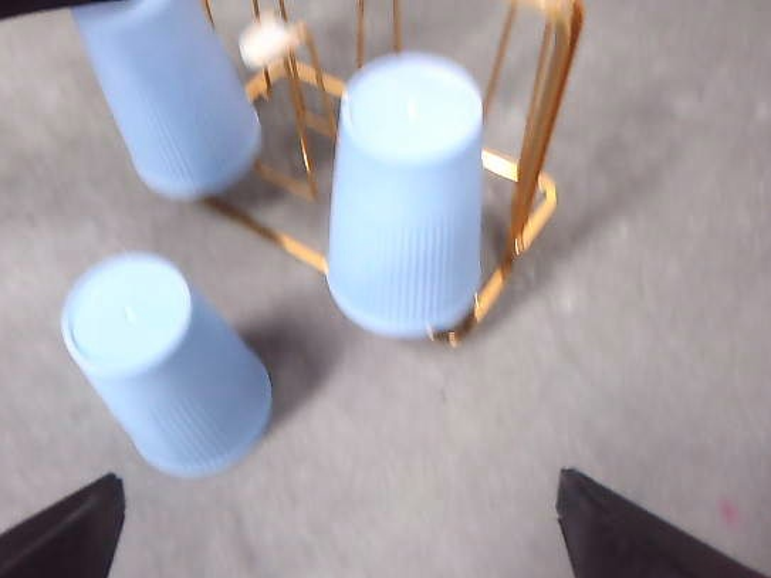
Prompt: Looking at the picture, what's the actual width of the table cup seen at (165, 362)?
Response: 6.5 cm

Prompt: What distance separates the rack seen at (536, 171) from the camera?
Response: 30.9 cm

Prompt: How far is the table cup seen at (165, 362) to the rack seen at (536, 171)?
Response: 19.5 cm

